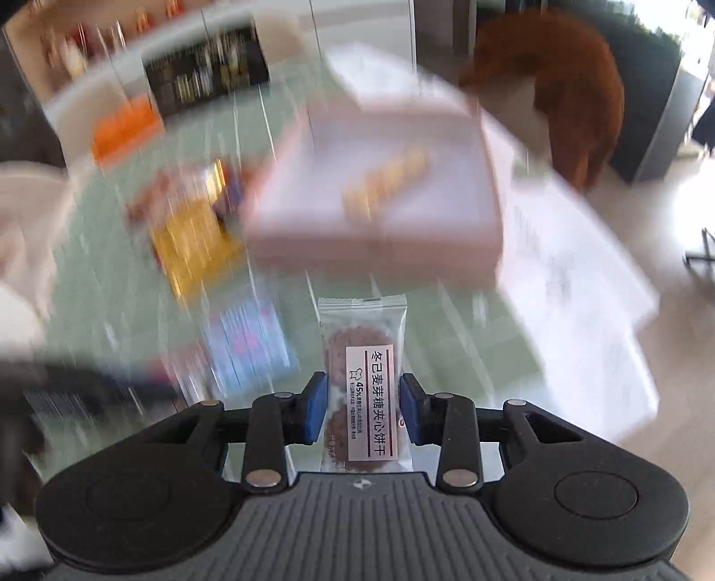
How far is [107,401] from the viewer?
0.148 metres

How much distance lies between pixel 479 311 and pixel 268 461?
0.762 ft

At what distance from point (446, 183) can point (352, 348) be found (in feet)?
0.883

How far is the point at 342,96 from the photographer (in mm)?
480

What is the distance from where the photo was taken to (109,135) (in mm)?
446

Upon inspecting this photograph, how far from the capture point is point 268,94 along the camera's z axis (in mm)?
524

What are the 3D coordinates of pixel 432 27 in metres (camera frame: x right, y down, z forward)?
(0.749, -2.879, 2.576)

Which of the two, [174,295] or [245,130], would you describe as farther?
[245,130]

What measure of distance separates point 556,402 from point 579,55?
86.8cm

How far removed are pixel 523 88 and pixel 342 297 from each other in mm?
915

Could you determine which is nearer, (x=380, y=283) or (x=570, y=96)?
(x=380, y=283)

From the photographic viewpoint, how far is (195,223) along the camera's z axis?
1.008ft

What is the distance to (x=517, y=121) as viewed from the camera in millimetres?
821

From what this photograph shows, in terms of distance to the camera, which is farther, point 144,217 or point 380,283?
point 144,217

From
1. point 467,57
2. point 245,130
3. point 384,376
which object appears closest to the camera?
point 384,376

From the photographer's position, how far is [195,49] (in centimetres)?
44.6

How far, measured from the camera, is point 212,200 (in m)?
0.337

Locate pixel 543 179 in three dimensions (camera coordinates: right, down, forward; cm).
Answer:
(20.2, -13.5, 31.5)

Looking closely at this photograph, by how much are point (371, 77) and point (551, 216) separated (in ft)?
1.385

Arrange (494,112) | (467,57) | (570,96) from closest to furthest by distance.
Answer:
(570,96) → (494,112) → (467,57)

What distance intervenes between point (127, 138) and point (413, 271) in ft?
2.028

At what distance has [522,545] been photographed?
37 millimetres

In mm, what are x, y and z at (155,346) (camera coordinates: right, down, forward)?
(-198, 44, 275)
